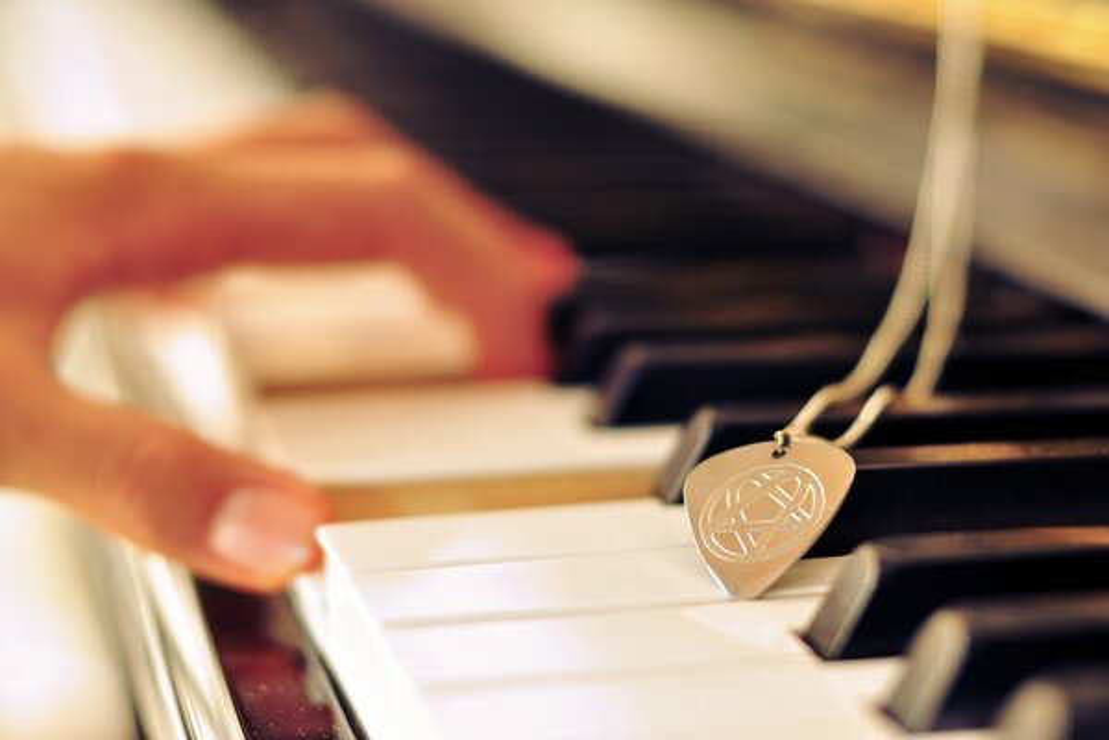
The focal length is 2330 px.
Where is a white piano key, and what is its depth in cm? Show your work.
Position in the image: (590, 646)
Endpoints: (394, 653), (793, 635)
Size in the image = sqrt((793 - 394)**2 + (653 - 635)**2) = 399 px
True size ~ 4.9 cm
Distance = focal length * true size / size in the image = 2330 * 4.9 / 399 = 28.6 cm
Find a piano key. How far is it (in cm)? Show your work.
Position in the image: (749, 319)
Endpoints: (564, 330), (1060, 311)
Size in the image = sqrt((1060 - 564)**2 + (330 - 311)**2) = 496 px
True size ~ 8.9 cm
Distance = focal length * true size / size in the image = 2330 * 8.9 / 496 = 41.8 cm
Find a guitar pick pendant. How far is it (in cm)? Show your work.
Position in the image: (764, 507)
Endpoints: (703, 555), (841, 450)
Size in the image = sqrt((841 - 703)**2 + (555 - 450)**2) = 173 px
True size ~ 2.3 cm
Distance = focal length * true size / size in the image = 2330 * 2.3 / 173 = 31.0 cm
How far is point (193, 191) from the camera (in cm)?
44.3
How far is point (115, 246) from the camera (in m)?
0.440
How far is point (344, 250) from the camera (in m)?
0.454
